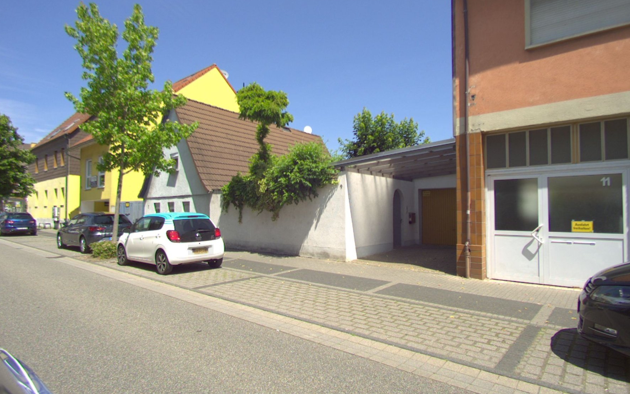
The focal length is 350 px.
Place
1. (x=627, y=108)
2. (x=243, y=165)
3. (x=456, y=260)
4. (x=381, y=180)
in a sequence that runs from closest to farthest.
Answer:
(x=627, y=108) < (x=456, y=260) < (x=381, y=180) < (x=243, y=165)

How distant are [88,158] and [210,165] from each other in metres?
13.0

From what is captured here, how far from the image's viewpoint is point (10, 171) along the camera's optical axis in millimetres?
23130

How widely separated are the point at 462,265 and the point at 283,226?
5.60 meters

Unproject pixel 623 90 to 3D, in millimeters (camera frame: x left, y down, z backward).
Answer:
(-5571, -1867, -6551)

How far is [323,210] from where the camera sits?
1077 centimetres

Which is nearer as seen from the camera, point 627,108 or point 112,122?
point 627,108

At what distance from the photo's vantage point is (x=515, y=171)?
7817 millimetres

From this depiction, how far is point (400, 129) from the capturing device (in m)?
15.9

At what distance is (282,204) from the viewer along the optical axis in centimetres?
1153

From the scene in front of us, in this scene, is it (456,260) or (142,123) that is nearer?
(456,260)

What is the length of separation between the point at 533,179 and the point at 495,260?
1.87 m

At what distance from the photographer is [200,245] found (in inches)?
340

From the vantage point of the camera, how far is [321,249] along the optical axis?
423 inches

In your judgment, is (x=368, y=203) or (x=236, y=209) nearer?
(x=368, y=203)

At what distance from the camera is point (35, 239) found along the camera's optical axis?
19.1 m

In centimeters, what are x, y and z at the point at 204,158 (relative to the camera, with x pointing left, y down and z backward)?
(493, -168, -1563)

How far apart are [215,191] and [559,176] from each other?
11.5 m

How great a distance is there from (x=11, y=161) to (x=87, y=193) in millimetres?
5356

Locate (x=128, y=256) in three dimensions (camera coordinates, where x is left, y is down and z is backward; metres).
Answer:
(5.04, 1.55, -9.44)

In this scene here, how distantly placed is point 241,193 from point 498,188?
818 centimetres

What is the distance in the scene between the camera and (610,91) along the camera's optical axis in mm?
6653

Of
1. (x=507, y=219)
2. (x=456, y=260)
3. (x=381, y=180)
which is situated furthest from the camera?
(x=381, y=180)
